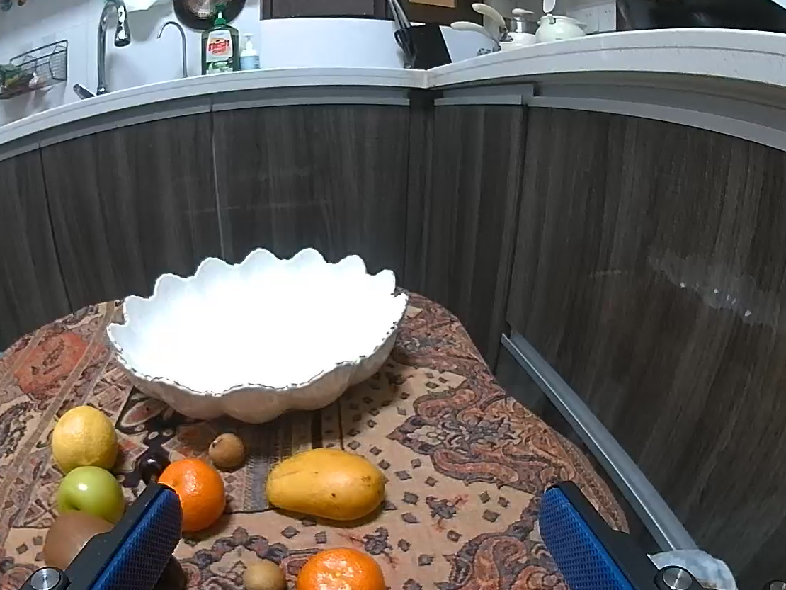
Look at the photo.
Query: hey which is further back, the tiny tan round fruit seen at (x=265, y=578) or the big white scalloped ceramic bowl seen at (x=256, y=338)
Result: big white scalloped ceramic bowl
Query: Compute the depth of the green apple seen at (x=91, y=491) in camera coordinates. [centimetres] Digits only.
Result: 22.8
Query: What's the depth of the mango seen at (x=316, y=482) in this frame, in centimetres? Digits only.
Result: 25.7
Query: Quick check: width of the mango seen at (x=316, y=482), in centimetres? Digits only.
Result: 4.4
